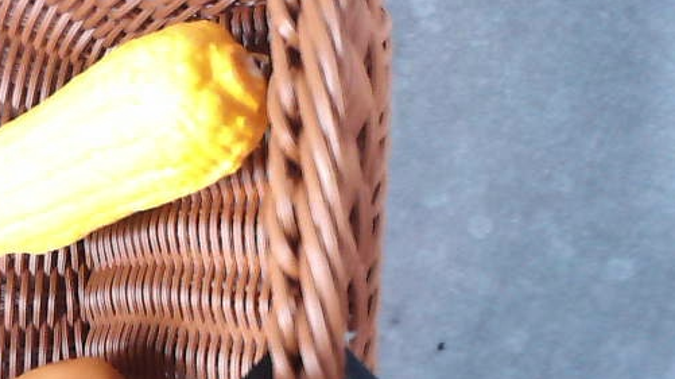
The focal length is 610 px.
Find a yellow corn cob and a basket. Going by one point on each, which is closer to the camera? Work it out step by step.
Yellow corn cob: at (166, 116), depth ≈ 15.0 cm
Basket: at (256, 266), depth ≈ 18.3 cm
Comparison: 15.0 < 18.3
Answer: yellow corn cob
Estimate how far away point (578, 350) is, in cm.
26.6
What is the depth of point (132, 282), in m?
0.217
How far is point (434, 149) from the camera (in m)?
0.302
